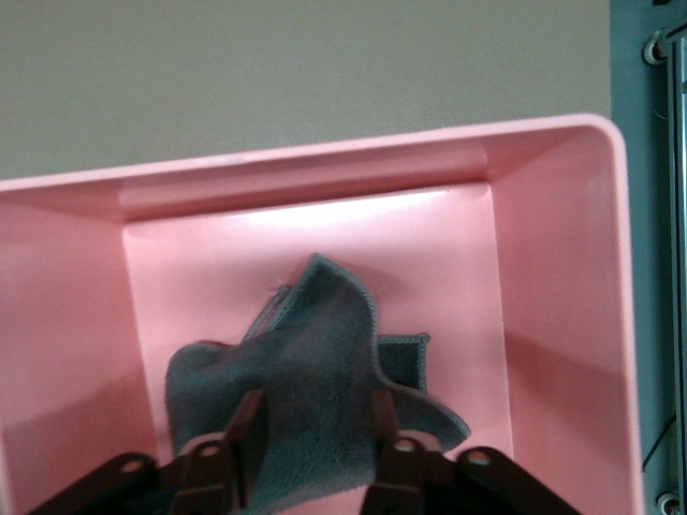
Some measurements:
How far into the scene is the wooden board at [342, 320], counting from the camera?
I'd need a view that shows the wooden board, and this one doesn't.
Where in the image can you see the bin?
[558, 268]
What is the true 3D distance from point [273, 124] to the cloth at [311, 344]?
Just about 0.127 m.
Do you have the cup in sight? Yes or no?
No.
